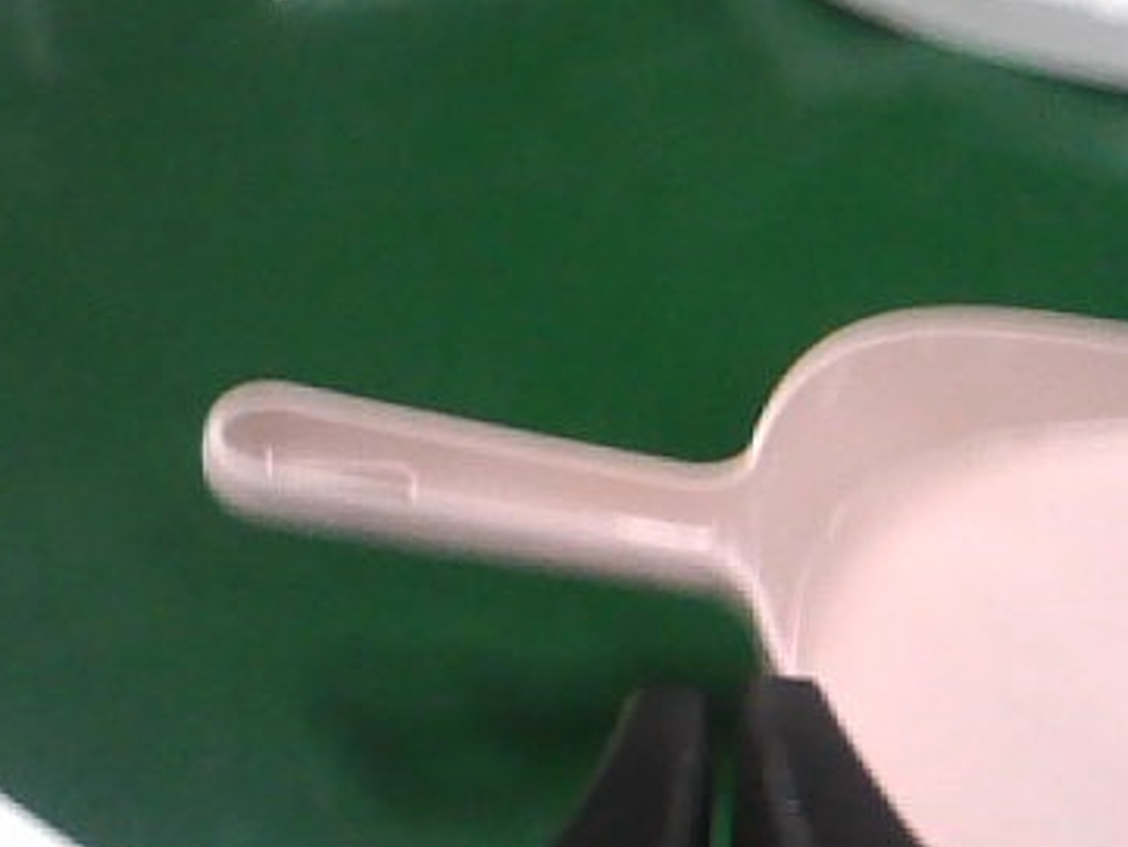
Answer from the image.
### Compute the real length of the handle seen at (295, 454). In mm, please. Just the number.
115

### Is the handle seen at (295, 454) nearer to the camera than the dustpan seen at (995, 523), or the other way round?
handle

